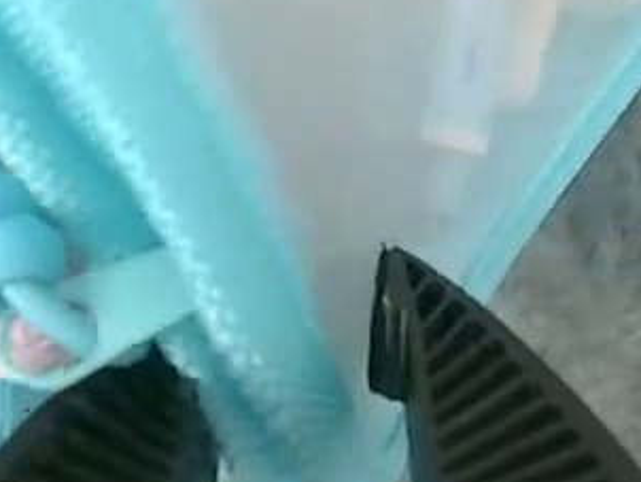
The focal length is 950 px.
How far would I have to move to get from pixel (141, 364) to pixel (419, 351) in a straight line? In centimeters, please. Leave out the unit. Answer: 3.1
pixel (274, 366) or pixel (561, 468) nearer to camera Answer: pixel (561, 468)
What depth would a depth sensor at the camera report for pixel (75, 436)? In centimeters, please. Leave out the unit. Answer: 9.9
